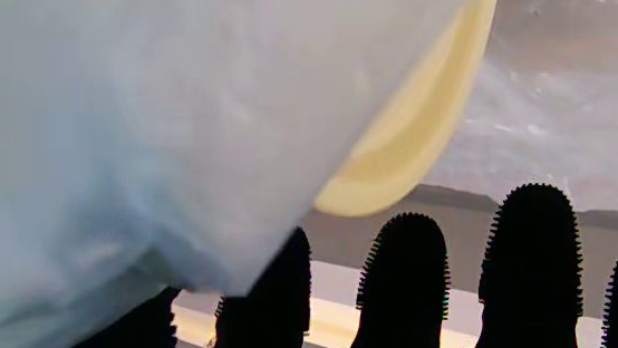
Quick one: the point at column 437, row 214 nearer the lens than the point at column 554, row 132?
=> No
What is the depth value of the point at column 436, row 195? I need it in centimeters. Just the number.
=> 50.6
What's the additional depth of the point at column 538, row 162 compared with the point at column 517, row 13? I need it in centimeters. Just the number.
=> 16.8
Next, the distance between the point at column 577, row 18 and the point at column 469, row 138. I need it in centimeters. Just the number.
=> 16.3
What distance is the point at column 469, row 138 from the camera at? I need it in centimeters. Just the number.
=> 33.9
